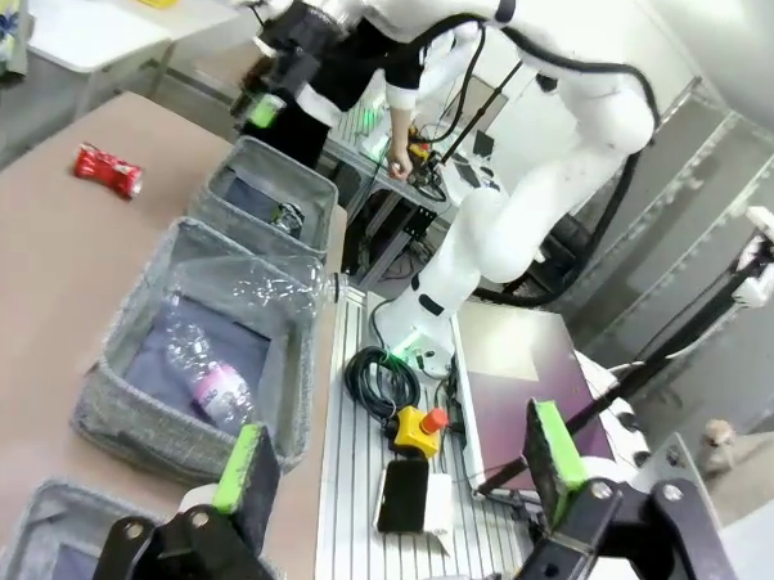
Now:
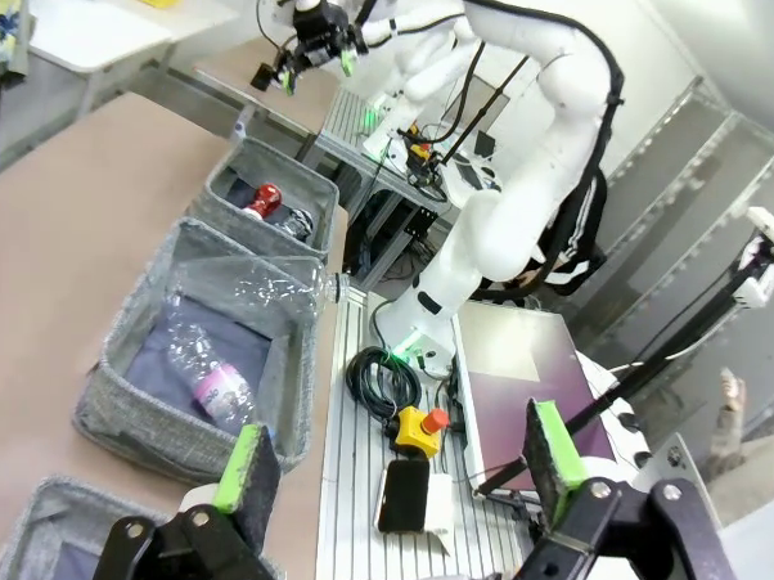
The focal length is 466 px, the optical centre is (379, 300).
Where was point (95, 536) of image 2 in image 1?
[94, 538]
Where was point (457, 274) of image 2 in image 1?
[456, 274]
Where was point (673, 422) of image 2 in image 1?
[672, 421]
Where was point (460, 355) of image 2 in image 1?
[460, 355]
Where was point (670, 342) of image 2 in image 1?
[670, 341]
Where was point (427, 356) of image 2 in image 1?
[426, 356]
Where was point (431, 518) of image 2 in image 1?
[430, 519]
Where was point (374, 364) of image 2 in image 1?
[373, 364]
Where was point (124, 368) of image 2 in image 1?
[122, 368]
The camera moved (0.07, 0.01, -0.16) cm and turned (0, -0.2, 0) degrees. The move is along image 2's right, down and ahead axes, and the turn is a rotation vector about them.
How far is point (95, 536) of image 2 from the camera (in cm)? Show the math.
Match in image 1: (94, 538)
Lens distortion: too large to triangulate
Estimated depth ~ 32.2 cm
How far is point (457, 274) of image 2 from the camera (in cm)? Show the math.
Match in image 1: (456, 274)
Lens distortion: small
Corrected for the turn = (456, 274) rotated by (0, 0.2, 0) degrees = (458, 274)
Shift in x = 458 - 457 = 1 px, too small to triangulate
Estimated depth ~ 90.7 cm
